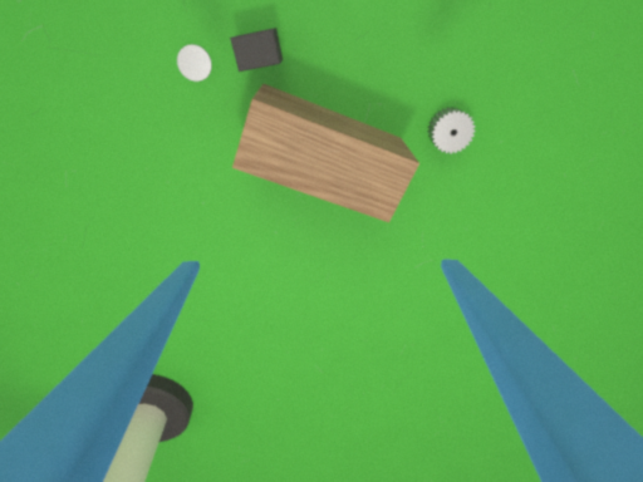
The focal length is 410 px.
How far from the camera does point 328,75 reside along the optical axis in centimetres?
29.4

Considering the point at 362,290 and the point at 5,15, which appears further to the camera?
the point at 362,290

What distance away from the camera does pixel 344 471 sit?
52.4cm

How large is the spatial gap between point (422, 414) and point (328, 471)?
0.151m

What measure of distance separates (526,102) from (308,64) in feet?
0.542

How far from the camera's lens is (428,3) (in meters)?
0.273

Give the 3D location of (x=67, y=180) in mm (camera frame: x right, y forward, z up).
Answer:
(-204, 328, 49)

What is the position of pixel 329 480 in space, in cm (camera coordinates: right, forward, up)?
(1.1, 53.3, -31.2)

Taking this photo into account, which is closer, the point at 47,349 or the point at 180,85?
the point at 180,85

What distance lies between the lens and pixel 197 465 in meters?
0.511

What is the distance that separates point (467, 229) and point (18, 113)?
0.366 metres

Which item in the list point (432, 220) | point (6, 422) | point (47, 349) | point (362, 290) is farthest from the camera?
point (6, 422)

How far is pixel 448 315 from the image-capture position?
0.403 metres

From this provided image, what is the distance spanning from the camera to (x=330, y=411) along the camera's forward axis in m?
0.468

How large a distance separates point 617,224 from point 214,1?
37.0 cm

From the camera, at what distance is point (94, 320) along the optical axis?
15.65 inches

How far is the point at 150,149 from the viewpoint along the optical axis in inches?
12.50
